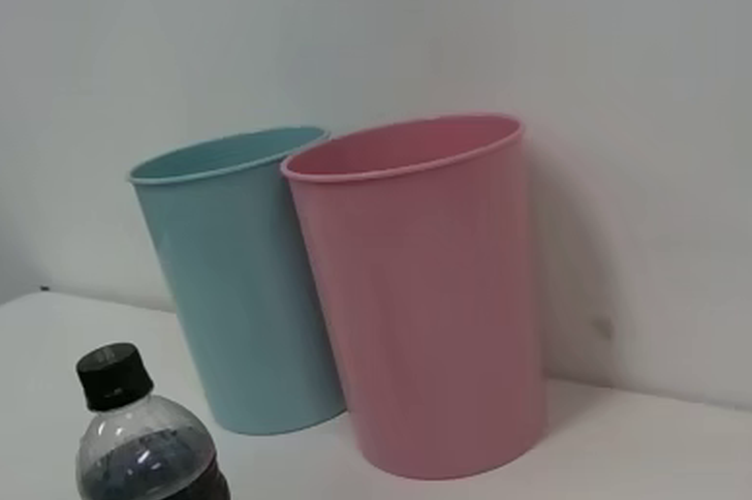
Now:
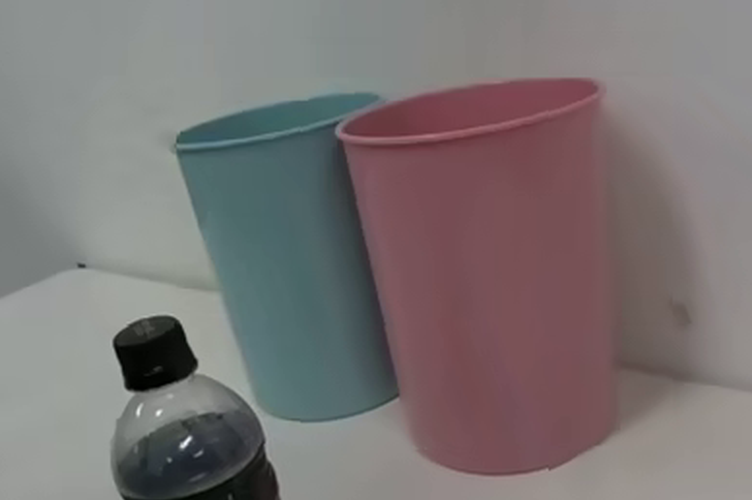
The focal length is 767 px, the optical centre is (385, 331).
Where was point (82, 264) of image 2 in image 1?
[45, 287]
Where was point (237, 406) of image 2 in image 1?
[190, 422]
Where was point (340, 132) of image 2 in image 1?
[284, 169]
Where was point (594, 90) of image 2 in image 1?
[516, 127]
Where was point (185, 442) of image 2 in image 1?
[143, 457]
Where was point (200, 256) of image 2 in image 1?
[159, 278]
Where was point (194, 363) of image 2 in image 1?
[150, 385]
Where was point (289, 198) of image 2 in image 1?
[239, 228]
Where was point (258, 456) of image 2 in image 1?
[211, 467]
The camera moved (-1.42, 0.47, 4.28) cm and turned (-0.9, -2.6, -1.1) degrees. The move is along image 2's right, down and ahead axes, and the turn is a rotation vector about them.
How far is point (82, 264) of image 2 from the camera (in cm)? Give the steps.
Same point in image 1: (45, 287)
Lens distortion: small
Without the rotation = (45, 287) rotated by (0.9, 2.6, 1.1) degrees = (87, 270)
Disparity in y = 270 − 264 = 6 px, too small to triangulate
Estimated depth ≈ 109.1 cm
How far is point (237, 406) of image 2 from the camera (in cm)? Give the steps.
Same point in image 1: (190, 422)
Lens distortion: small
Without the rotation = (190, 422) rotated by (0.9, 2.6, 1.1) degrees = (225, 406)
Disparity in x = 225 − 237 = -12 px
Pixels from centre = 225 − 385 = -160 px
Depth = (focal length × move right − pixels from centre × move ahead) / disparity = (767 × (-1.42) − (-160) × 4.28) / (-12) = (-1089.14 − (-684.8)) / (-12) = -404.34 / (-12) = 33.7 cm
